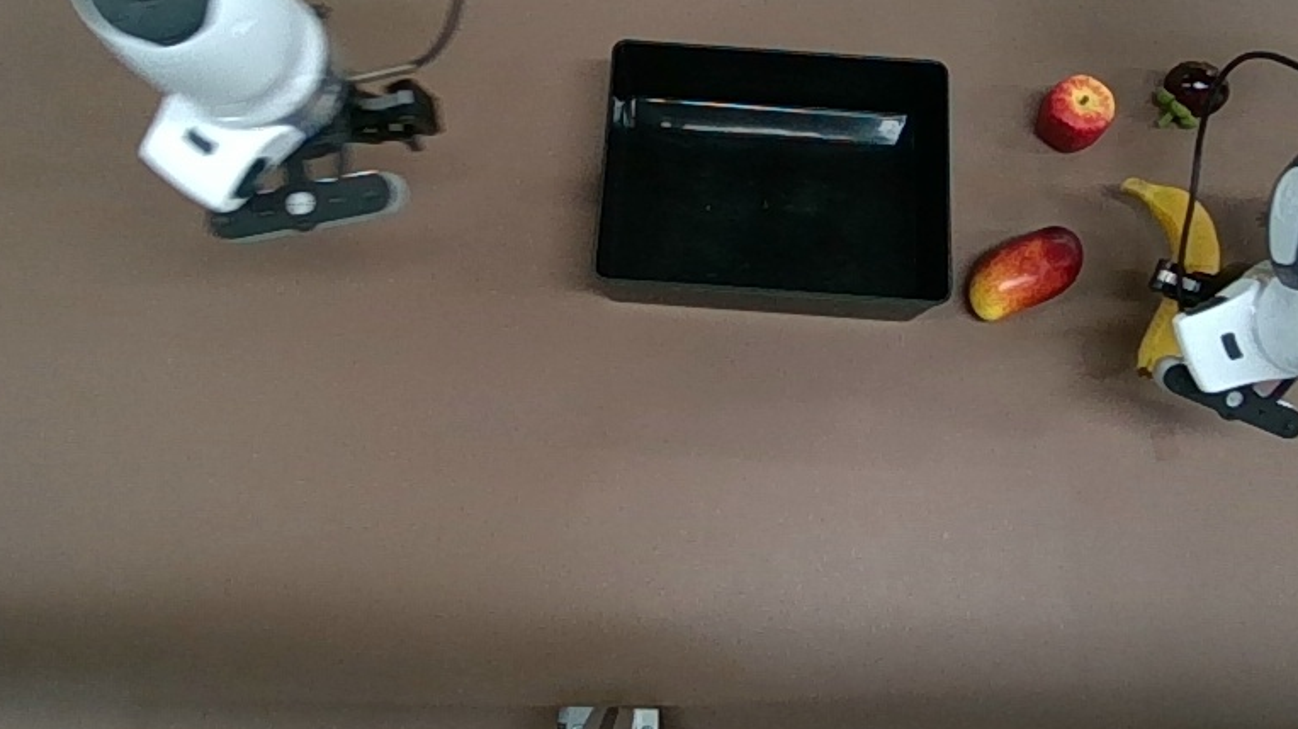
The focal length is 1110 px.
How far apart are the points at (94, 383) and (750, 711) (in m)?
0.682
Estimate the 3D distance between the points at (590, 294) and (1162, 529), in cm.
57.6
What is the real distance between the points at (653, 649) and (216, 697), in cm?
38.6
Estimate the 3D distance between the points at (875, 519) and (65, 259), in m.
0.828
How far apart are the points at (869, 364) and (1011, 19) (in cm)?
41.7
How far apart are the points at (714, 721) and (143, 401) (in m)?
0.603
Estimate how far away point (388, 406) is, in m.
1.054
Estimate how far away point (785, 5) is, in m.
1.195
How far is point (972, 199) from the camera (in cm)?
112.0
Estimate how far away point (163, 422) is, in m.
1.047
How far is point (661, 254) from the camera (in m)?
1.099
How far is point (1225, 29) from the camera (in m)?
1.185
